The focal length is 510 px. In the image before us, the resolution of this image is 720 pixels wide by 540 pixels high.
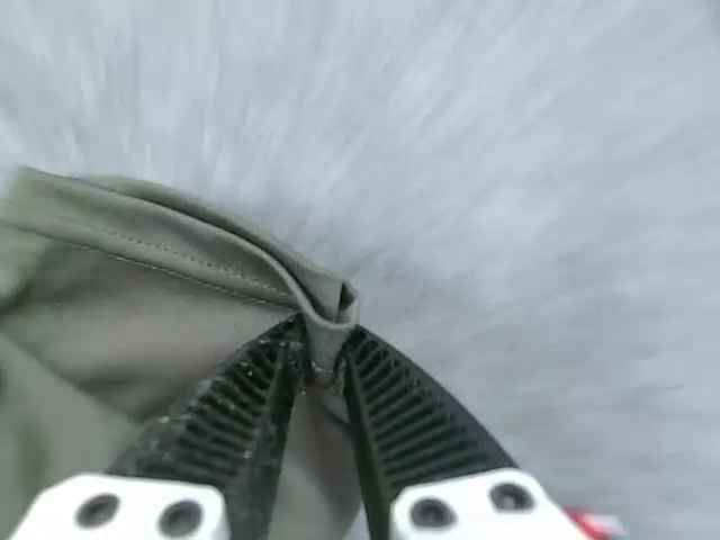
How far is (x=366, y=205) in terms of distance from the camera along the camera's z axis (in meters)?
0.197

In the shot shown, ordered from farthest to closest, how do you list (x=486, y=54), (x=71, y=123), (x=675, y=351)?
(x=675, y=351) → (x=486, y=54) → (x=71, y=123)

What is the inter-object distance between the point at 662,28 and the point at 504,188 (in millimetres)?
95

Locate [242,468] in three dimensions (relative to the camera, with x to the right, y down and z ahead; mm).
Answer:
(-18, 34, 85)

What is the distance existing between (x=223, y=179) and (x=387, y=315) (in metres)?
0.081

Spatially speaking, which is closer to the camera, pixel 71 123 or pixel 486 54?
pixel 71 123

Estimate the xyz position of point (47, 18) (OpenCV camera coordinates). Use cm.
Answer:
(-10.3, -8.2, 17.1)

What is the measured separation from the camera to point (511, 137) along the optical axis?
204 mm

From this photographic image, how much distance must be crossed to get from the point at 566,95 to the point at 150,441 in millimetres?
196

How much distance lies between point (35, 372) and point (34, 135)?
80 millimetres

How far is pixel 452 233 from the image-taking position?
0.204 meters

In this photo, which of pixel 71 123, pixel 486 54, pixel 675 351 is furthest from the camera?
pixel 675 351

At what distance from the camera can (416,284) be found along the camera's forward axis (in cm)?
20.3

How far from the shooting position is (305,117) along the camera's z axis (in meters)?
0.190

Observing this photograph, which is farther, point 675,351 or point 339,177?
point 675,351

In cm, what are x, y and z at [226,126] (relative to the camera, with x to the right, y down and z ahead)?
(-4.6, -4.9, 18.5)

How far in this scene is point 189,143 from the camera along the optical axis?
183mm

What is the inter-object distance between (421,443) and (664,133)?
19.3 cm

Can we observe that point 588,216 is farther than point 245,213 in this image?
Yes

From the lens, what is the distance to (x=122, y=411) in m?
0.161

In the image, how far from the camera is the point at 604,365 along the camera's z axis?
221mm

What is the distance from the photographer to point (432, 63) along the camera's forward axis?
196 millimetres

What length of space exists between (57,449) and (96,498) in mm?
104
